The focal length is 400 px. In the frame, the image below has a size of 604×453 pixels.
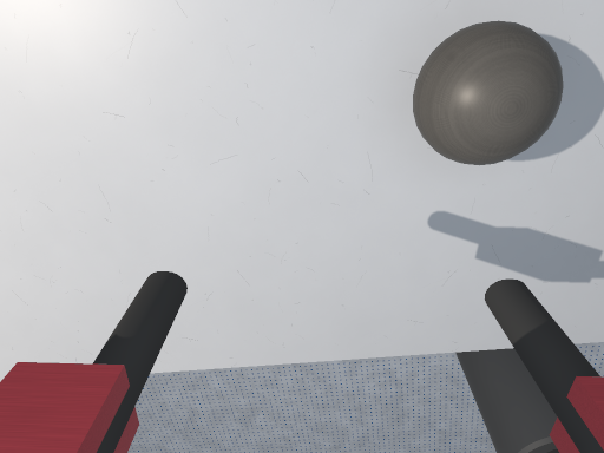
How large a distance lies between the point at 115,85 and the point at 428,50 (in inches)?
7.14

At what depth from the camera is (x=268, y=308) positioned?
0.991ft

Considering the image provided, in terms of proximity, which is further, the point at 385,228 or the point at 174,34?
the point at 385,228

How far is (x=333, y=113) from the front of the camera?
0.24 metres

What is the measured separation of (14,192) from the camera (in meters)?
0.27

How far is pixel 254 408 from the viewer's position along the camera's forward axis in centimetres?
165.4

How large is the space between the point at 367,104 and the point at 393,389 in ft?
5.08

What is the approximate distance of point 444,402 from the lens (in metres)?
1.59

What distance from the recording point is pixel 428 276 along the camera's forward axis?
0.928 feet

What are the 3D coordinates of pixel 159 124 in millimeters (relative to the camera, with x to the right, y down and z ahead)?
(-87, -62, 244)

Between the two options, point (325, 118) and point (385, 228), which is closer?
point (325, 118)

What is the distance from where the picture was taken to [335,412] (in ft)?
5.38

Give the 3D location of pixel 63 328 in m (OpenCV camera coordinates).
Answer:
(-0.192, 0.082, 0.321)

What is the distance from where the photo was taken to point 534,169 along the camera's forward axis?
245 millimetres

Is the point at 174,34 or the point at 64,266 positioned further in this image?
the point at 64,266

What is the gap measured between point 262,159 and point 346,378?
57.50 inches

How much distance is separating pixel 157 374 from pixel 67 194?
59.82 inches

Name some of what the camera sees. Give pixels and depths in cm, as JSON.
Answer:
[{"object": "ball", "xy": [487, 92], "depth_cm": 16.7}]
